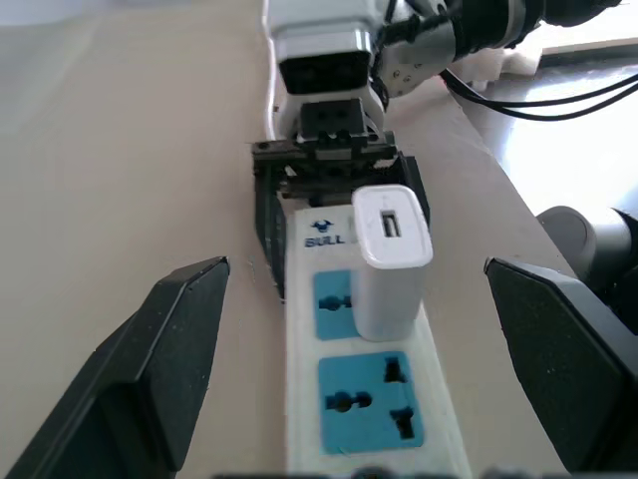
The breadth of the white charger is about two centimetres.
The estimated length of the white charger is six centimetres.
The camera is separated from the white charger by fourteen centimetres.
